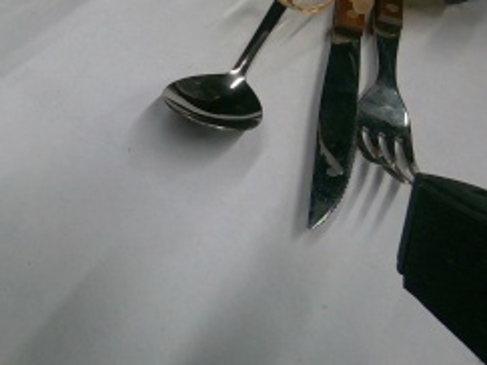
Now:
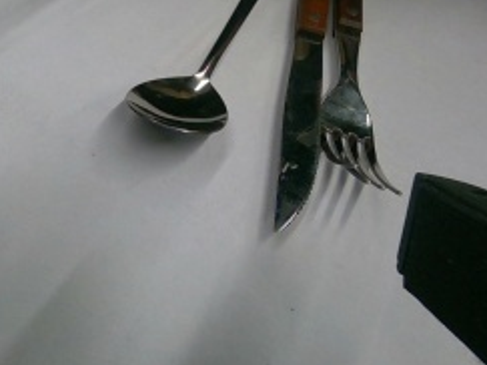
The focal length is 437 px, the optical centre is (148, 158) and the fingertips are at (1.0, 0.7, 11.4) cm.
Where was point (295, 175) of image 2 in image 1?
[329, 174]
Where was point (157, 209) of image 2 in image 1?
[191, 204]
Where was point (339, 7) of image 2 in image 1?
[378, 3]
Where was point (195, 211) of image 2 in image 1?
[228, 207]
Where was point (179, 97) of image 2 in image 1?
[214, 94]
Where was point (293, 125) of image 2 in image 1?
[328, 123]
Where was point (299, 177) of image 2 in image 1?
[333, 176]
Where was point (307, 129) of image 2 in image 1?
[342, 127]
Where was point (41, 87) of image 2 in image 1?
[80, 83]
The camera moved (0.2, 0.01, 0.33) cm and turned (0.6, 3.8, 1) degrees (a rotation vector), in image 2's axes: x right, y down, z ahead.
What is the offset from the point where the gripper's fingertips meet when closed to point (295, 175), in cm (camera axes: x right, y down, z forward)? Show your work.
Same point in image 1: (329, 174)
Lens distortion: small
Corrected for the turn = (329, 174) rotated by (-0.6, -3.8, -1) degrees = (296, 175)
Disparity in x = 296 − 295 = 1 px, too small to triangulate
Estimated depth ≈ 15.2 cm
Right of the camera = (x − centre x) × depth ÷ focal length = (295 − 148) × 15.2 ÷ 437 = 5.1 cm
Down from the camera = (y − centre y) × depth ÷ focal length = (175 − 158) × 15.2 ÷ 437 = 0.6 cm
Offset = (right, down, depth) − fingertips = (5.1, 0.6, 15.2) − (1.0, 0.7, 11.4) = (4.1, -0.1, 3.8) cm
If I closed now, would that point be between the fingertips? no
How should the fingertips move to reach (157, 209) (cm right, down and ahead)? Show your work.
Same point in image 1: (191, 204)
Lens distortion: small
Corrected for the turn = (191, 204) rotated by (-0.6, -3.8, -1) degrees = (163, 208)
Disparity in x = 163 − 157 = 6 px, too small to triangulate
Estimated depth ≈ 14.5 cm
Right of the camera = (x − centre x) × depth ÷ focal length = (157 − 148) × 14.5 ÷ 437 = 0.3 cm
Down from the camera = (y − centre y) × depth ÷ focal length = (209 − 158) × 14.5 ÷ 437 = 1.7 cm
Offset = (right, down, depth) − fingertips = (0.3, 1.7, 14.5) − (1.0, 0.7, 11.4) = (-0.7, 1.0, 3.1) cm
If I closed now, would that point be between the fingertips? no
